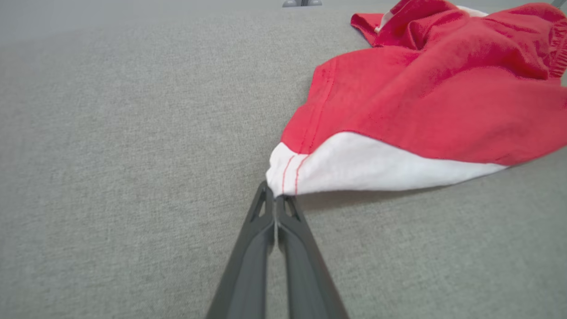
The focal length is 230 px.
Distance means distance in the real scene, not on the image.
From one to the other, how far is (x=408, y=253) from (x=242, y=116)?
0.472 feet

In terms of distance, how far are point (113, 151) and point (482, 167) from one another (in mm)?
266

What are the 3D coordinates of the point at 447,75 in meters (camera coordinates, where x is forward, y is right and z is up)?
(0.176, 0.129, 0.066)

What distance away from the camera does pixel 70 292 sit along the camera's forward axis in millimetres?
110

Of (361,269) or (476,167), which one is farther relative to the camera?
(476,167)

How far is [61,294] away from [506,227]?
268mm

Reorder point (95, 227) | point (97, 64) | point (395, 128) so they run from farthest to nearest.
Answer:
point (97, 64)
point (395, 128)
point (95, 227)

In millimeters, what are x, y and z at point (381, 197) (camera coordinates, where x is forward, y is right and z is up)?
(149, 64, -25)

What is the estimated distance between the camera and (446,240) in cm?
14.0

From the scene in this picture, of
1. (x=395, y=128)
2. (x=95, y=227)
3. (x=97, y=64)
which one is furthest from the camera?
(x=97, y=64)

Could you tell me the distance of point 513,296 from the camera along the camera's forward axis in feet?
0.43

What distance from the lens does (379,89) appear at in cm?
17.6

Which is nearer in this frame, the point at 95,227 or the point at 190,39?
the point at 95,227

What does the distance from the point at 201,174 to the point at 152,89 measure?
10.0 cm

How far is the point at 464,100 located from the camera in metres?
0.17

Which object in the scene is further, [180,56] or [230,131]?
[180,56]

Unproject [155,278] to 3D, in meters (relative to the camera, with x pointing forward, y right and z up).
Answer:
(0.117, -0.067, -0.063)

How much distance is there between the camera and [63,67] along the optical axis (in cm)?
20.4

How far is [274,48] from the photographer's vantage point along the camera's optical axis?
0.23 metres

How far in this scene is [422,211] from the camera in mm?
147

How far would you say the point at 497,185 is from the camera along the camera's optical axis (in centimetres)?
16.3

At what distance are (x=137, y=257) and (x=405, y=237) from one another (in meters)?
0.15

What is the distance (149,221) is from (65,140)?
100mm
